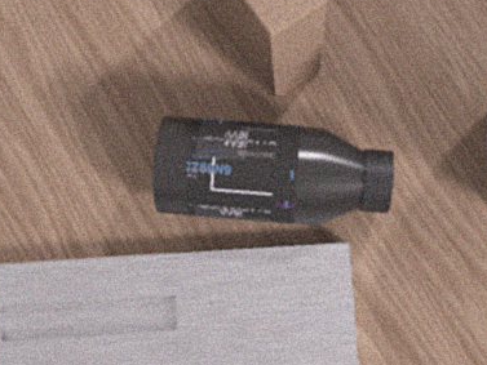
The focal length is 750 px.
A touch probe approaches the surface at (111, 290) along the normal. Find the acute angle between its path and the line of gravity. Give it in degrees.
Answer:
approximately 0°
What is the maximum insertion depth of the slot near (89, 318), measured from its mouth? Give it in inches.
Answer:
approximately 0.2 inches
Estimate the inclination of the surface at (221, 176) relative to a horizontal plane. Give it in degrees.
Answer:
approximately 18°
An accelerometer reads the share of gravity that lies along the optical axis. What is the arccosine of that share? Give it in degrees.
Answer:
approximately 10°
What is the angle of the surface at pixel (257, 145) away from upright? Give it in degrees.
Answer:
approximately 69°
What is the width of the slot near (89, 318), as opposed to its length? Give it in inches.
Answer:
approximately 0.6 inches
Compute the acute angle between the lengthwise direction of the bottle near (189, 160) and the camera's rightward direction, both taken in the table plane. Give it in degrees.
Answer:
approximately 5°
